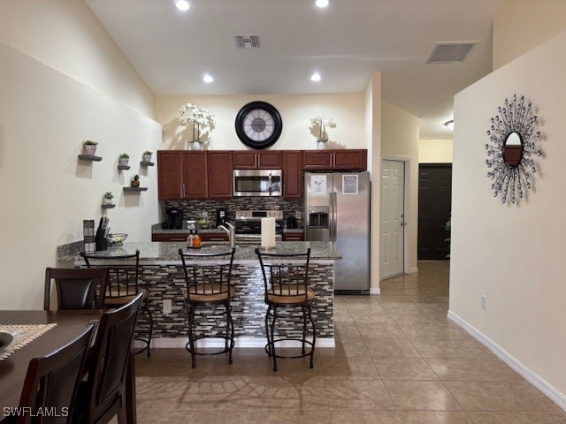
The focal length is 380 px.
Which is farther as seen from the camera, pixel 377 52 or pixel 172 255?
pixel 377 52

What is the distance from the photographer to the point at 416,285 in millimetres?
5980

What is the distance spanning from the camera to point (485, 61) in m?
4.79

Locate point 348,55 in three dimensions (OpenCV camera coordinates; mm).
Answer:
(818, -1976, 4816)

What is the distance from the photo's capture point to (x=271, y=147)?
6.00 m

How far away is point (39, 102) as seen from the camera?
3.09 metres

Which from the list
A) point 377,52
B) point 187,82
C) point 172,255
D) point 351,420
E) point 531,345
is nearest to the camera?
point 351,420

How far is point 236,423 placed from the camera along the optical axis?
7.85ft

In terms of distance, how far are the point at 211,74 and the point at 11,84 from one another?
9.55 feet

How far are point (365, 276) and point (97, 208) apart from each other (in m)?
3.52

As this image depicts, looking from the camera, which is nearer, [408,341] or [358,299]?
[408,341]

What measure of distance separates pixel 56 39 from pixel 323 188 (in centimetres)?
347

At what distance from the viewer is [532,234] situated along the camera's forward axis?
2.88 m

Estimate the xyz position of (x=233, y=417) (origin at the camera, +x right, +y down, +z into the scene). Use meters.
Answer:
(-0.32, 1.32, 2.46)

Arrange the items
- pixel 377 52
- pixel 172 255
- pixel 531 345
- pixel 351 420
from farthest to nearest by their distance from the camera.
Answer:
pixel 377 52 → pixel 172 255 → pixel 531 345 → pixel 351 420

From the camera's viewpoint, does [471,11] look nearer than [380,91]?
Yes

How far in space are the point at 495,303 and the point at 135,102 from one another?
493 centimetres

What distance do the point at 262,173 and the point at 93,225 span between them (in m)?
2.73

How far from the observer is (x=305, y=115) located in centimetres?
602

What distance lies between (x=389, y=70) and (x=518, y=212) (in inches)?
113

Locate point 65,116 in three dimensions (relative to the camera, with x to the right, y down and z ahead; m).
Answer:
(-1.95, -0.86, 3.43)

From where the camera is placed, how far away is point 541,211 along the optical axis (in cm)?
278

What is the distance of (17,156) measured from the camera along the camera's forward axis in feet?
9.37
